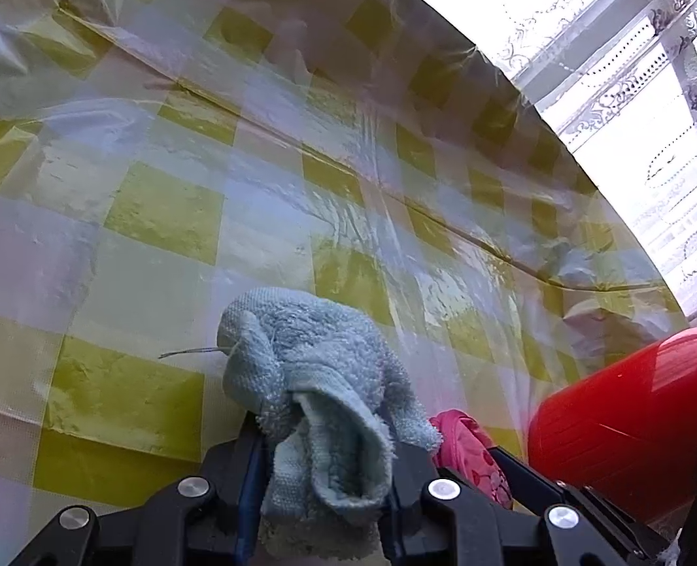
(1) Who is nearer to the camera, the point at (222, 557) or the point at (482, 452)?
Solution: point at (222, 557)
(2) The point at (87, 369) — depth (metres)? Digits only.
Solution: 0.115
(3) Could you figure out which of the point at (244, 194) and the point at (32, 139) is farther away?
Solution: point at (244, 194)
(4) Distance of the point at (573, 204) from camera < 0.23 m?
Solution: no
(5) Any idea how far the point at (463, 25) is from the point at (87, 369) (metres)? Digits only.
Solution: 0.638
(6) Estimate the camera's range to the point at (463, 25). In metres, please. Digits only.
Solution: 0.506
